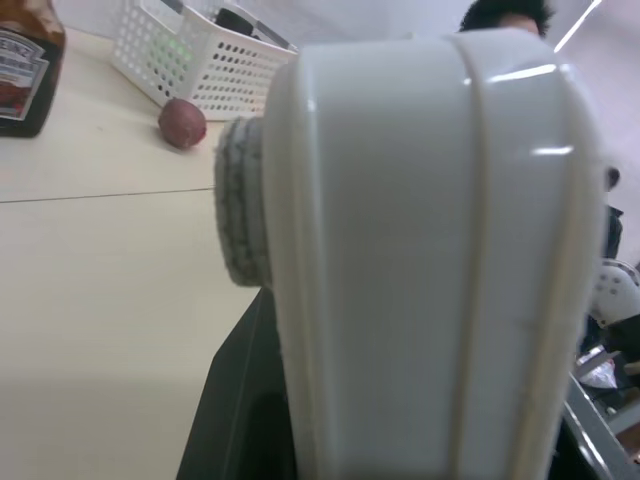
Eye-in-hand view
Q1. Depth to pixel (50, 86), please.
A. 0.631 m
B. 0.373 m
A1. B.

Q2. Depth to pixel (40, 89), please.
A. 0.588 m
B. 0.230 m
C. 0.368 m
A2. C.

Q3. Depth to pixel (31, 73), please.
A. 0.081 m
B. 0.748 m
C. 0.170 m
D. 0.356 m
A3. D.

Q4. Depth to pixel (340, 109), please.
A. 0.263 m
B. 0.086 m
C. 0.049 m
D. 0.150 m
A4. C.

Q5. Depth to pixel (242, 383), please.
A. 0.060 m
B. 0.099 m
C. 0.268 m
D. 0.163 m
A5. A.

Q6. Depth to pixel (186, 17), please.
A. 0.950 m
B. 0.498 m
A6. B.

